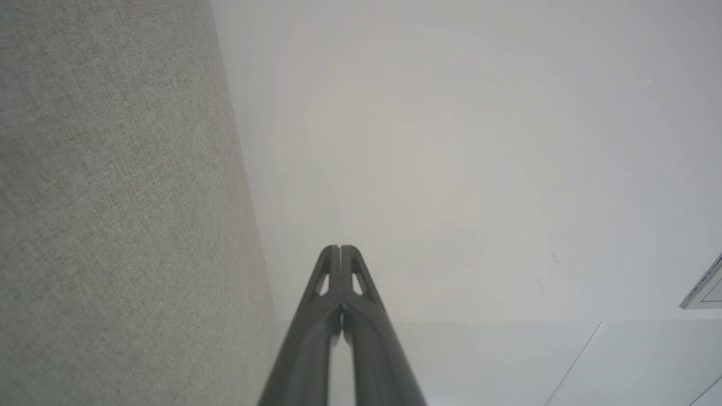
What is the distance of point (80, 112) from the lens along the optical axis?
0.460ft

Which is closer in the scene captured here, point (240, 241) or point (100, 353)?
point (100, 353)

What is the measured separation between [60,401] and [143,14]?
0.226m

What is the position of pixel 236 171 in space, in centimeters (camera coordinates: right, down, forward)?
(-14.8, -3.8, 35.7)

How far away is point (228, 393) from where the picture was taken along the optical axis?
0.316 m

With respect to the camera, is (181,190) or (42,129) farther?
(181,190)

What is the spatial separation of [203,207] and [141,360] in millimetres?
125

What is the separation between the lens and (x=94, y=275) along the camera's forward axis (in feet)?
0.487

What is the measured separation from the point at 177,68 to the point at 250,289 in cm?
28.0

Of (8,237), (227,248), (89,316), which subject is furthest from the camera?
(227,248)

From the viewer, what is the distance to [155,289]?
196mm

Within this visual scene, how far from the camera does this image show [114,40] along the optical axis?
6.38 inches

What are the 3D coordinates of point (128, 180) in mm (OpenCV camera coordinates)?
(-138, -13, 173)

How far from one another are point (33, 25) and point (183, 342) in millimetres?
218

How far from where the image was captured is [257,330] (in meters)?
0.428

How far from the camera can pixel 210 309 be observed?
27.5 centimetres

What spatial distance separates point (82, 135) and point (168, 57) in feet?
0.354

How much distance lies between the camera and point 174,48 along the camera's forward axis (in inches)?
8.91

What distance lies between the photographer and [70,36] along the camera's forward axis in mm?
134

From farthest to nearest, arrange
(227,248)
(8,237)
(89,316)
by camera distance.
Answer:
(227,248), (89,316), (8,237)

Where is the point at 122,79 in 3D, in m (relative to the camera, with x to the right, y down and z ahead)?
(-0.140, -0.073, 0.169)

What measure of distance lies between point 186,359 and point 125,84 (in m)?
0.204

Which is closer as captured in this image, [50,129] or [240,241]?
[50,129]
